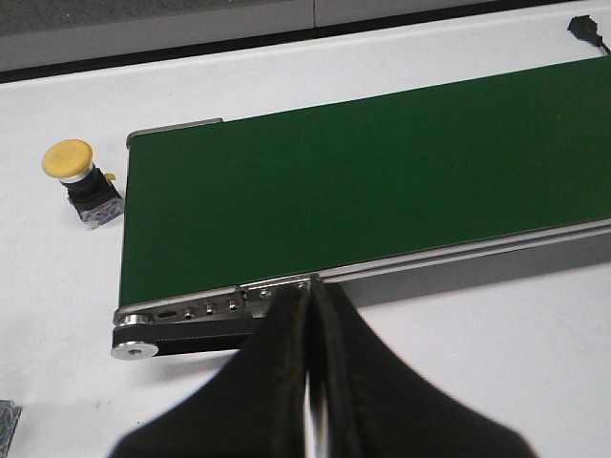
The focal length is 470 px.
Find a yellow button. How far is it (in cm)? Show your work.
Location: (69, 157)
Opposite edges: (43, 158), (92, 158)
Apparent size = 92 - 43 = 49 px
Real size ≈ 3.7 cm
Distance from the camera = focal length * real size / apparent size = 470 * 3.7 / 49 = 35.5 cm
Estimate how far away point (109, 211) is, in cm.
41.6
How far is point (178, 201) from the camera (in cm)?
34.5
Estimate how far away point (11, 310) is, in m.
0.378
